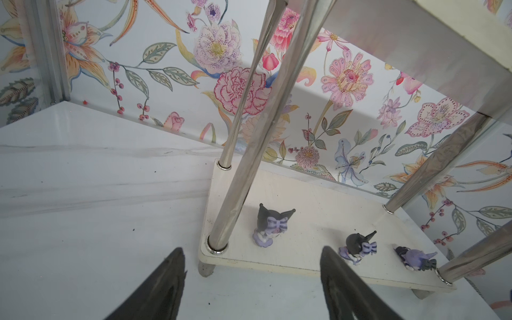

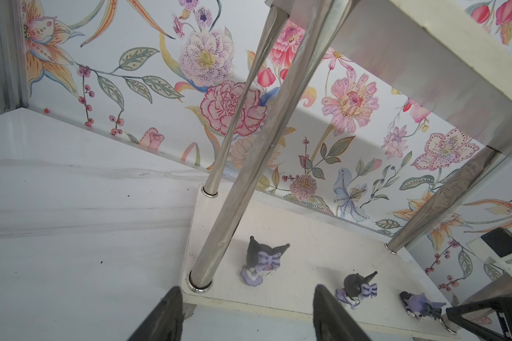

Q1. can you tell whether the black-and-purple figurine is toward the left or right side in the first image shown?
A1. Right

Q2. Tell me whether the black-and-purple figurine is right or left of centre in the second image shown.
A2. Right

